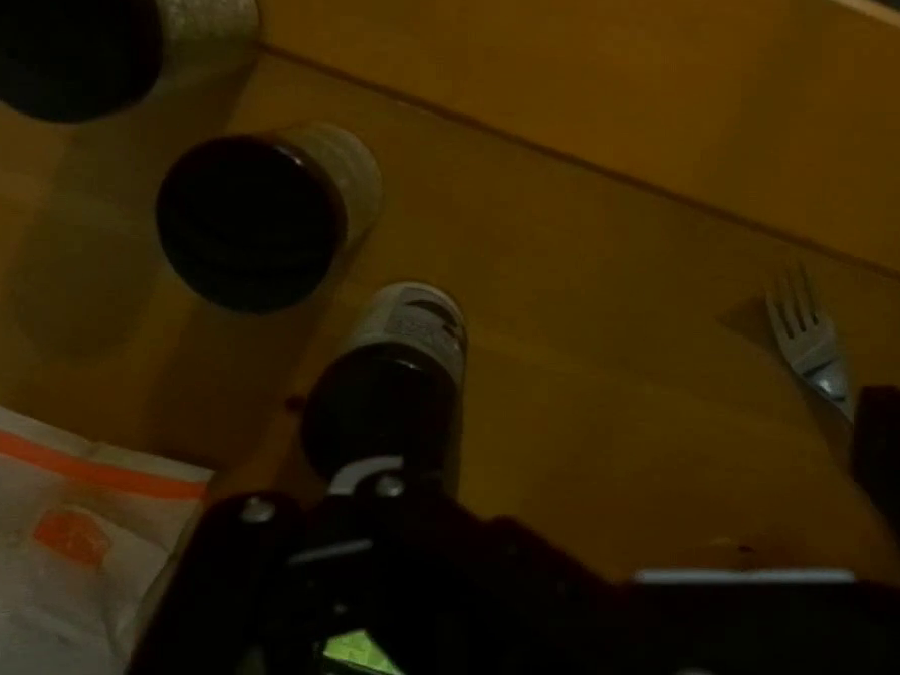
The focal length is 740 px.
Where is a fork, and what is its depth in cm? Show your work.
Pixel: (804, 329)
Opposite edges: (788, 362), (836, 337)
Size in pixels = √((836 − 788)² + (362 − 337)²) = 54 px
Physical size ≈ 2.1 cm
Depth = focal length × physical size ÷ size in pixels = 740 × 2.1 ÷ 54 = 28.8 cm
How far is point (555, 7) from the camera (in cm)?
25.3
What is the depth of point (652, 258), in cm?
28.2
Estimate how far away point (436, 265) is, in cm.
28.0
